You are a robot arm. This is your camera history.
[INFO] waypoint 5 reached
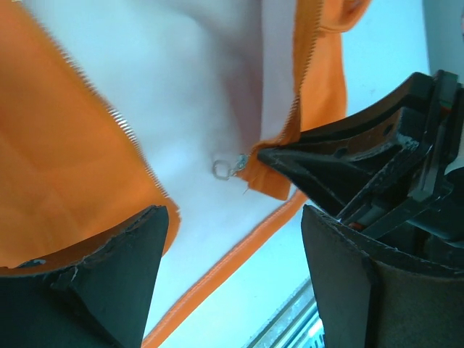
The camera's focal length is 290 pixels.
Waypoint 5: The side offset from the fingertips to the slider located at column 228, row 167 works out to 0.5 centimeters to the left.
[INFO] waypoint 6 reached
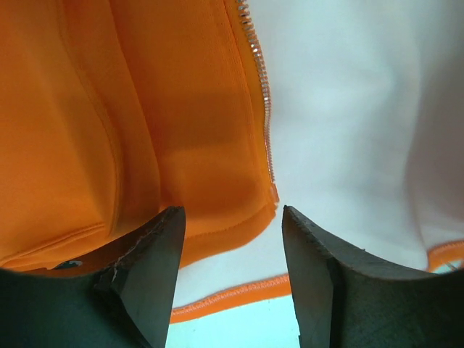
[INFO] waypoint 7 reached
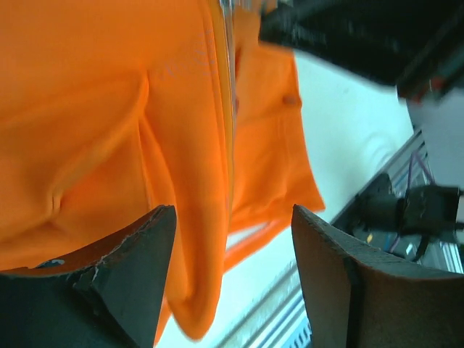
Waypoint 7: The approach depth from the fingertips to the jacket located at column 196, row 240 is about 1.1 centimeters.
